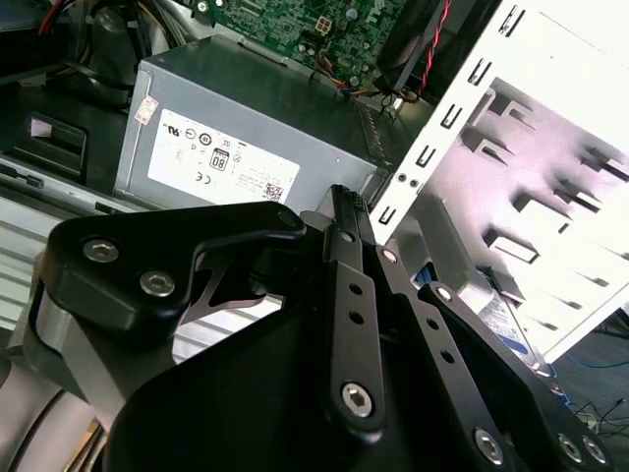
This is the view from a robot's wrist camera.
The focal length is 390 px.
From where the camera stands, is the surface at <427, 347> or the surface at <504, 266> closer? The surface at <427, 347>.
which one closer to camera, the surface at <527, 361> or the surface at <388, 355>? The surface at <388, 355>.
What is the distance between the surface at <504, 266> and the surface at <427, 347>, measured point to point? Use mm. 392 millimetres.
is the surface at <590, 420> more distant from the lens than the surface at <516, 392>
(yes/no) Yes.
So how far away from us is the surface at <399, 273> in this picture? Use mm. 118 millimetres.
